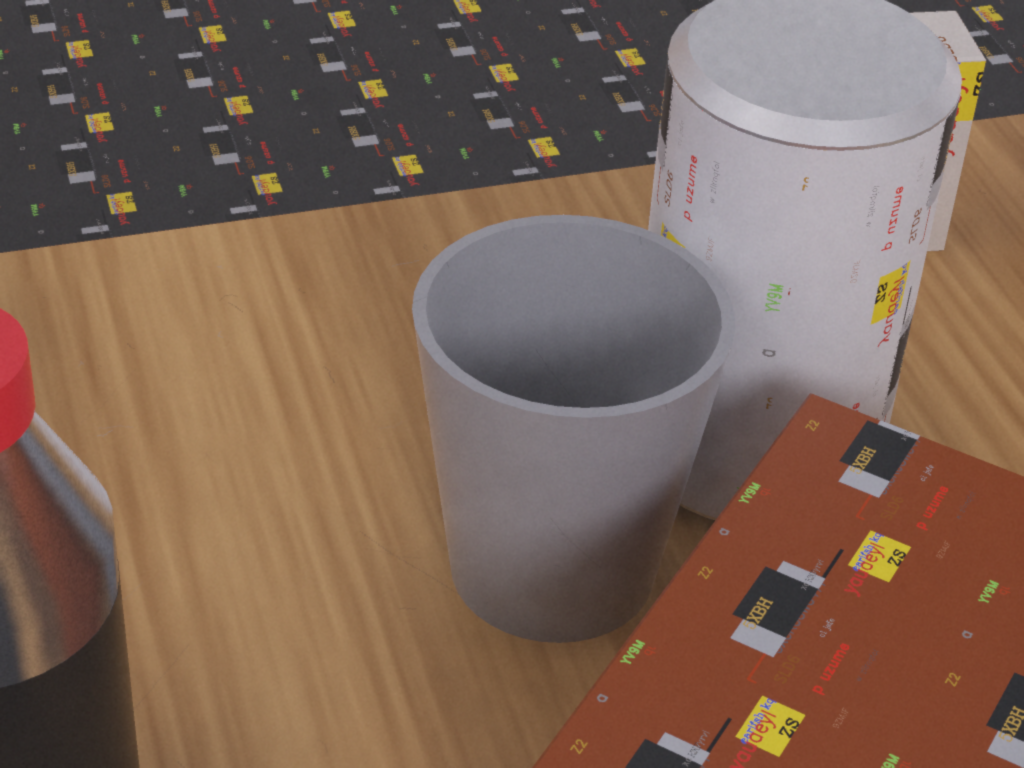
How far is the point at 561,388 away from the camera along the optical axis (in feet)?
1.706

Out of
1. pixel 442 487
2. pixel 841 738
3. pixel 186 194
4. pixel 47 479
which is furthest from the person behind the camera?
pixel 186 194

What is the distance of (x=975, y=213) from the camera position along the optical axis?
645 millimetres

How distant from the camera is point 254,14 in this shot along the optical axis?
2466 millimetres

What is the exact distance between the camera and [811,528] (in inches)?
17.32

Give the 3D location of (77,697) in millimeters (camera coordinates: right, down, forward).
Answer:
(-80, 57, 392)

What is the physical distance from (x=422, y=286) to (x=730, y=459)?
94mm

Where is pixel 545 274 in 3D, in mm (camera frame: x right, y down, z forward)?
(8, -26, 502)

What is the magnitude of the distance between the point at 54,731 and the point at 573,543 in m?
0.132

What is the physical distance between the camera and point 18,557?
14.51 inches

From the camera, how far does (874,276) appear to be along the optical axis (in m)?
0.485

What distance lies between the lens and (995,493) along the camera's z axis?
45.1cm

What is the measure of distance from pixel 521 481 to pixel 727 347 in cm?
5.3

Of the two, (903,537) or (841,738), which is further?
(903,537)

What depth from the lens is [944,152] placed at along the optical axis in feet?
1.572

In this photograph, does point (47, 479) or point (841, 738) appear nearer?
point (47, 479)

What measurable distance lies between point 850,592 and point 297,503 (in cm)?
16.4
